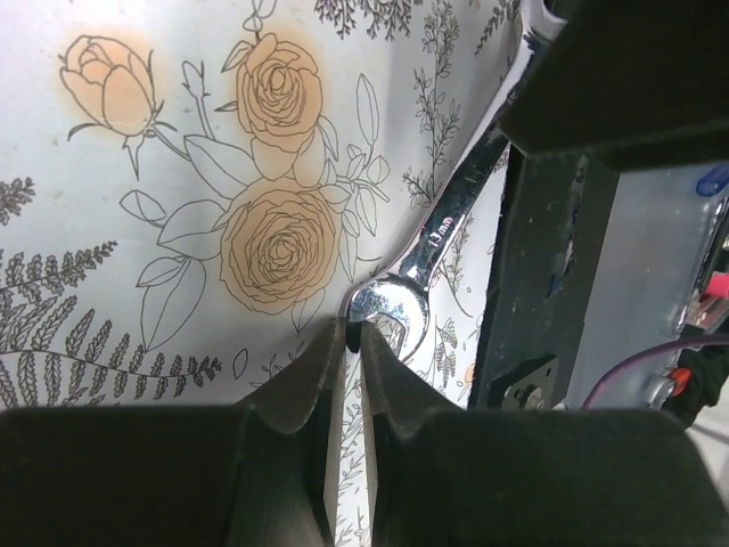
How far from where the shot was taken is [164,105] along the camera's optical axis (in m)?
0.10

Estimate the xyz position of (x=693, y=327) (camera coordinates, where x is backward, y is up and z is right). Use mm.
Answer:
(-578, -65, 442)

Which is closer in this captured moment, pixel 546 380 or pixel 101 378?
pixel 101 378

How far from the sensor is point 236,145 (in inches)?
4.34

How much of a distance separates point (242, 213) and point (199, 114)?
2.6cm

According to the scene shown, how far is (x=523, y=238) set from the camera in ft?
0.76

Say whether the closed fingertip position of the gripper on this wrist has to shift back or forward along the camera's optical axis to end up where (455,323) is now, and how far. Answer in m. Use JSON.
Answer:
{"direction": "forward", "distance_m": 0.053}

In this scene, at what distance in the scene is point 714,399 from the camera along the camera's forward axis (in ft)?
2.16

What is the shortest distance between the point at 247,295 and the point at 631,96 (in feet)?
0.33

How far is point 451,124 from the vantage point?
161 mm

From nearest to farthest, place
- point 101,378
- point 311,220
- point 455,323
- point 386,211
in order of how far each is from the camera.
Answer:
1. point 101,378
2. point 311,220
3. point 386,211
4. point 455,323

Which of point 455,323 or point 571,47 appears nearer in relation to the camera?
point 571,47

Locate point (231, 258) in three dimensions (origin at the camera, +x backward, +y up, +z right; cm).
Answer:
(-11.9, 0.5, -3.3)

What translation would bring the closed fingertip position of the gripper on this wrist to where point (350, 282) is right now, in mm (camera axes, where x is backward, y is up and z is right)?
(-1, 16, 0)

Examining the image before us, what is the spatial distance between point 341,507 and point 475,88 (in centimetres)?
17.5

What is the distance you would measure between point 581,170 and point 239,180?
0.675 feet

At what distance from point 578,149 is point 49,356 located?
0.394 ft

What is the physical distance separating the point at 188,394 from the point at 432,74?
125 mm

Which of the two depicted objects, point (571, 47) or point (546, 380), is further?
point (546, 380)

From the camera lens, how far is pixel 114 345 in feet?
0.34

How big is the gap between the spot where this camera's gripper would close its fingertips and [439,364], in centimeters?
7.0

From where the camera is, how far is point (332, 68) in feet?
0.40

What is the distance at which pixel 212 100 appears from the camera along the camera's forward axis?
0.10m

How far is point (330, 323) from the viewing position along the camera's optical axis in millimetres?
142

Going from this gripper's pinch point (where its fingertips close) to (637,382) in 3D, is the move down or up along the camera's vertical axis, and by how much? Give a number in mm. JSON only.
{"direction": "down", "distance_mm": 101}

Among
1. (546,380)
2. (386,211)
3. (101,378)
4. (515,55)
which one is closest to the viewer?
(101,378)

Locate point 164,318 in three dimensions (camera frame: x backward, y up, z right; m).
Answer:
(-0.111, -0.010, -0.048)
